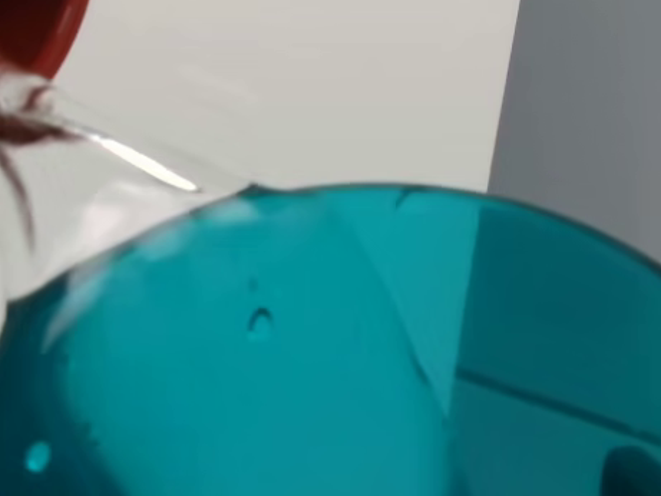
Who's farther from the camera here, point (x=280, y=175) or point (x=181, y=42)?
point (x=280, y=175)

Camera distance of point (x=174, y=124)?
Somewhere near 252 millimeters.

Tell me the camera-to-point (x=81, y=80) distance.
230 millimeters from the camera.

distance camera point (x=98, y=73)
Roughly 232 millimeters from the viewpoint.

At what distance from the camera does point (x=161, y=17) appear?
About 241 millimeters.

